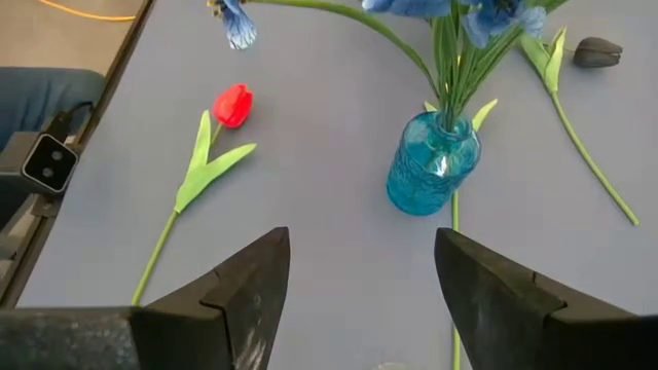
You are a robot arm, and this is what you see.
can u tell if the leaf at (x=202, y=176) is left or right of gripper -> left
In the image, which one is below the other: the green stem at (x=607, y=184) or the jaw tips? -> the jaw tips
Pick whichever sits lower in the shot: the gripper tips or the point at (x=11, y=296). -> the point at (x=11, y=296)
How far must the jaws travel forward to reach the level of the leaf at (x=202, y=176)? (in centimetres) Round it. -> about 21 cm
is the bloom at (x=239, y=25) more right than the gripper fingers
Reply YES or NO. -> NO
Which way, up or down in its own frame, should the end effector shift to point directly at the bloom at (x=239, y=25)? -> up
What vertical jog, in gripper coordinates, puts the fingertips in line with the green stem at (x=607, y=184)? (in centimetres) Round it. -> down: 6 cm
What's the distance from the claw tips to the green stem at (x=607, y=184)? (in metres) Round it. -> about 0.36 m
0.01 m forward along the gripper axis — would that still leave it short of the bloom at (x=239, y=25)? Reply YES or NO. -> YES
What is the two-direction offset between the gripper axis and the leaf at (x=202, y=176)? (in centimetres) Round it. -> left: 14 cm and down: 5 cm
